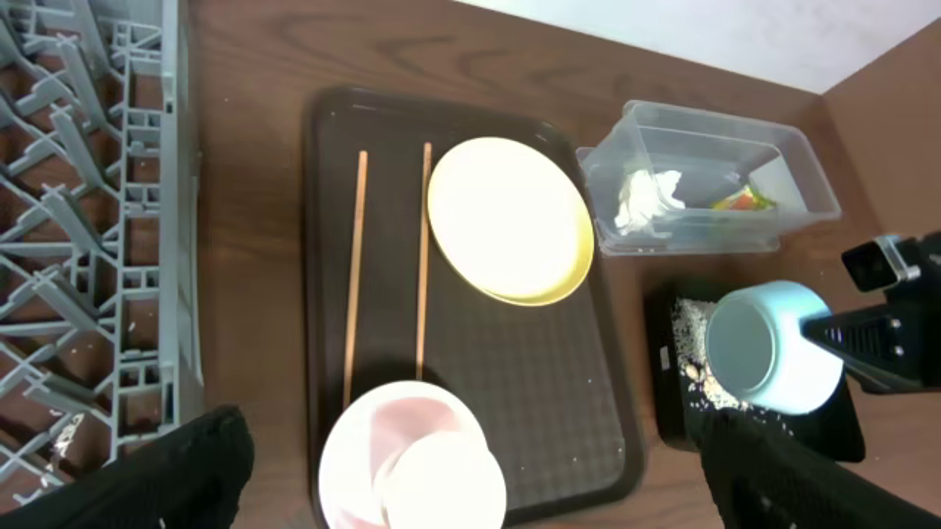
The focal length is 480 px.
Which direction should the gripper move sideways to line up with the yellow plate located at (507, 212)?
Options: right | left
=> right
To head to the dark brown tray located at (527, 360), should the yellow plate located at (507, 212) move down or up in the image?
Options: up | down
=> down
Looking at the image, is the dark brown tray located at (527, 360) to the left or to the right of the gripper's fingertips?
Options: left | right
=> right
